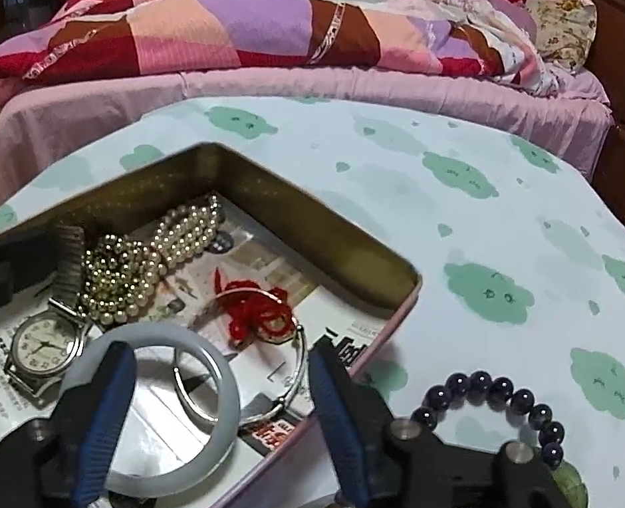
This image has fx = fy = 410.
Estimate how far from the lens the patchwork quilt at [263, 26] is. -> about 76.1 centimeters
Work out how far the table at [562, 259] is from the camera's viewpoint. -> about 27.2 centimeters
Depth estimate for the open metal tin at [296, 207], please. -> about 21.3 centimeters
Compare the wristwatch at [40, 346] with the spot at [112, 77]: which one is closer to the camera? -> the wristwatch at [40, 346]
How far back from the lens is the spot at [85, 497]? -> about 5.9 centimeters
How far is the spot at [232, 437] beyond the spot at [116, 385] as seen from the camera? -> about 4.4 centimeters
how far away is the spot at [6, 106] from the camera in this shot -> about 61.9 centimeters
